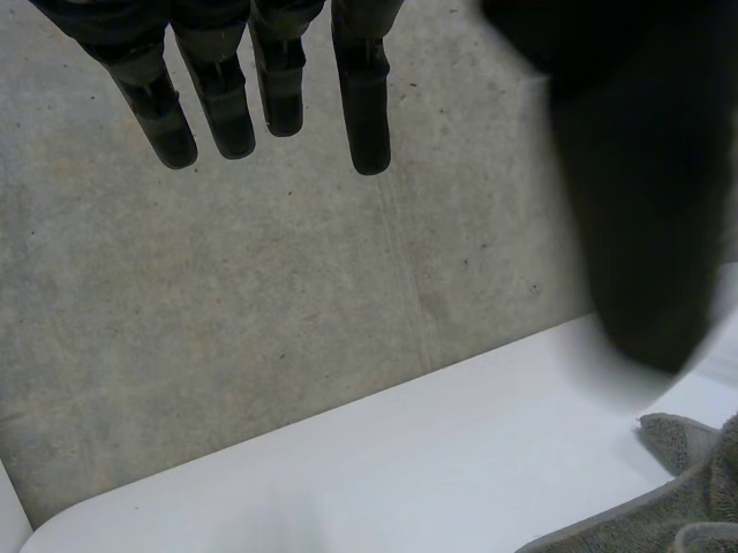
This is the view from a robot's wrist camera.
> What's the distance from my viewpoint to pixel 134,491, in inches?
22.9 in, roughly.
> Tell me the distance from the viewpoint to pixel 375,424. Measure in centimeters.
It's roughly 60.2 cm from the lens.
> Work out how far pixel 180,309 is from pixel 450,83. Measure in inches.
Estimated: 19.6 in.
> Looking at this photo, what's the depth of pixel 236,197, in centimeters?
59.8 cm from the camera.
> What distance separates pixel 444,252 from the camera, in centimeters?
That's 69.3 cm.
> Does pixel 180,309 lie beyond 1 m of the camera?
No.
